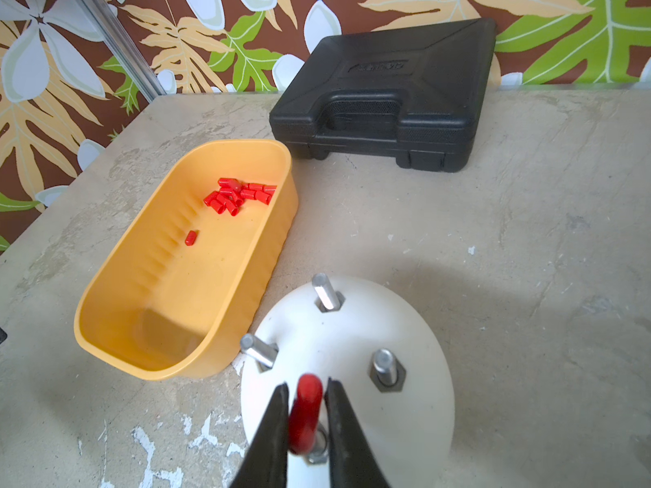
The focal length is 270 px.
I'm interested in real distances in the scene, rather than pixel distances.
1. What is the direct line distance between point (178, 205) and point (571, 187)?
16.3 inches.
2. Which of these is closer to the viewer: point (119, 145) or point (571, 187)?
Point (571, 187).
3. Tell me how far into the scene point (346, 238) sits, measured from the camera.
11.5 inches.
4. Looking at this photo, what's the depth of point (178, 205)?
13.0 inches.
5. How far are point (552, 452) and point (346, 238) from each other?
8.1 inches.
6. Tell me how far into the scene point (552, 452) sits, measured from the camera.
7.1 inches.
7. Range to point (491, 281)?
9.4 inches.
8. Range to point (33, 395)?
11.0 inches.
